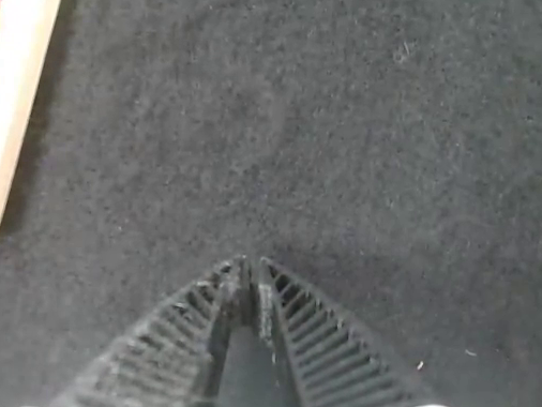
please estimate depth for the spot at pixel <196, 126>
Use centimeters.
13.5cm
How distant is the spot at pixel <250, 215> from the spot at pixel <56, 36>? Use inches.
2.9in
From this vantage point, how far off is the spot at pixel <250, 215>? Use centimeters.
13.4cm
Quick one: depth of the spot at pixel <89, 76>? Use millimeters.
135mm
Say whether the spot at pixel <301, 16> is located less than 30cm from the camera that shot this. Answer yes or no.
yes
